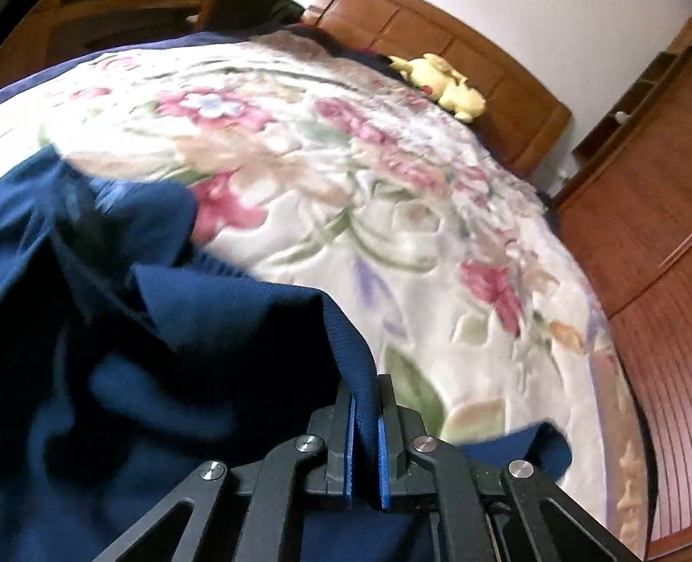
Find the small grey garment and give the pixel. Not in the image.
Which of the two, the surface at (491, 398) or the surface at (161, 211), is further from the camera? The surface at (491, 398).
